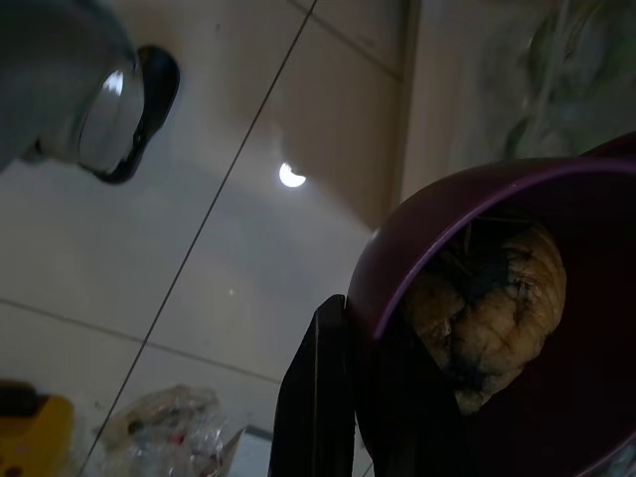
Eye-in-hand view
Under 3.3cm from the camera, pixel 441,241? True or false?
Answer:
False.
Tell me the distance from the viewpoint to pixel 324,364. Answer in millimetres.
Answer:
75mm.
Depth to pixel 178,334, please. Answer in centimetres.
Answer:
66.3cm.
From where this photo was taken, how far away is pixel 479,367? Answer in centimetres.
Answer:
11.2cm.
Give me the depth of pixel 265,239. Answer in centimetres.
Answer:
65.8cm.
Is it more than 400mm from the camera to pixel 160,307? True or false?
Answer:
True.
